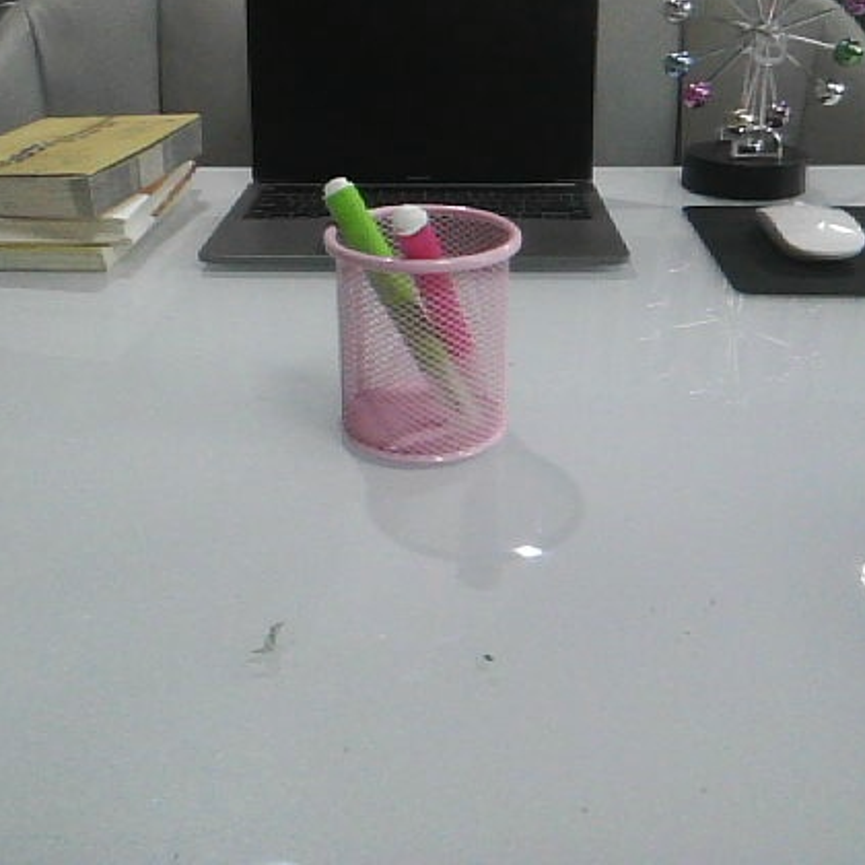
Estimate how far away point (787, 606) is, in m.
0.37
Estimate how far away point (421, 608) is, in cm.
37.4
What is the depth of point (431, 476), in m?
0.46
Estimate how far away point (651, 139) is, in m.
1.14
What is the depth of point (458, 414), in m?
0.46
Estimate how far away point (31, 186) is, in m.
0.70
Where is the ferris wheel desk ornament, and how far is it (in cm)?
(763, 27), 85.5 cm
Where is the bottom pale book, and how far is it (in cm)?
(97, 258), 70.6 cm
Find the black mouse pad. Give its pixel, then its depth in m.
(758, 258), 0.722 m
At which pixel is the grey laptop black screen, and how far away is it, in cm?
(437, 68), 87.2 cm
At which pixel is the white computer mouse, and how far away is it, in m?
(808, 231), 0.707 m
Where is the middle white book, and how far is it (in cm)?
(122, 221), 71.4 cm
